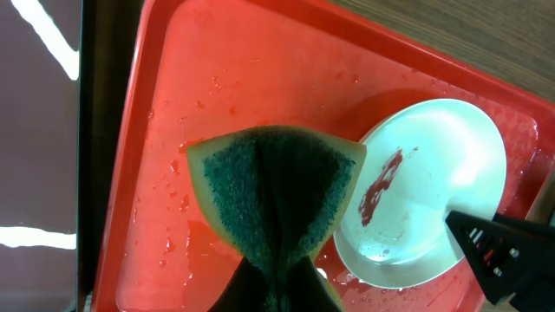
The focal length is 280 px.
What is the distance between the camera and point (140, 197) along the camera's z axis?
8.12 inches

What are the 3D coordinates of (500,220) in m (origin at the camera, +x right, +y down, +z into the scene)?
(0.213, 0.061, 0.267)

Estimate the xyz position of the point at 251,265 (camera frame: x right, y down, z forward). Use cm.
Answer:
(-0.7, 2.9, 7.4)

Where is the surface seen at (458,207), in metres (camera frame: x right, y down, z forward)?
(0.177, 0.050, 0.276)

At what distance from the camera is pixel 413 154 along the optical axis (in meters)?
0.250

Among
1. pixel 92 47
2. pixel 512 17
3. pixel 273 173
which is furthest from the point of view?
pixel 512 17

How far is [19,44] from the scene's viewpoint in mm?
163

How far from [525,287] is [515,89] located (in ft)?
0.575

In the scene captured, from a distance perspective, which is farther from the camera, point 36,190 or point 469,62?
point 469,62

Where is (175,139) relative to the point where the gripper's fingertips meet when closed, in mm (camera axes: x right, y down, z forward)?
(-73, -46, 107)

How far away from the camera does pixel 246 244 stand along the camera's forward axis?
7.8 centimetres

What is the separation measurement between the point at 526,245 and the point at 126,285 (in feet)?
1.021

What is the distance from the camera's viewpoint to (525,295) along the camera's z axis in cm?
21.3

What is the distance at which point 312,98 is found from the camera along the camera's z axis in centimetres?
22.0

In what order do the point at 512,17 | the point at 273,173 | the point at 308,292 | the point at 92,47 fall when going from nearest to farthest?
the point at 308,292 < the point at 273,173 < the point at 92,47 < the point at 512,17

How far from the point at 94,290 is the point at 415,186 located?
0.919 feet

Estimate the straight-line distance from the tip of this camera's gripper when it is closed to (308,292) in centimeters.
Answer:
3.5

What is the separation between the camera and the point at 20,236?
19.0 centimetres

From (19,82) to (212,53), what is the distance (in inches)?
4.59

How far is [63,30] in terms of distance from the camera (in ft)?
0.546

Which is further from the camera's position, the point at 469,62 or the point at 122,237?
the point at 469,62

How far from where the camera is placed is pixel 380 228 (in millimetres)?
267

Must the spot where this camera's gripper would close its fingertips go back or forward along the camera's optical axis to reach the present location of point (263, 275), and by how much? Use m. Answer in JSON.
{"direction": "back", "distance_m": 0.020}

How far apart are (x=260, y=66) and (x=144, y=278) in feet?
0.623

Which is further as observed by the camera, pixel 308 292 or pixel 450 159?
pixel 450 159

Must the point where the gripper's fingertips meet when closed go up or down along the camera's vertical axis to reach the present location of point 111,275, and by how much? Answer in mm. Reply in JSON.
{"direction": "down", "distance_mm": 56}
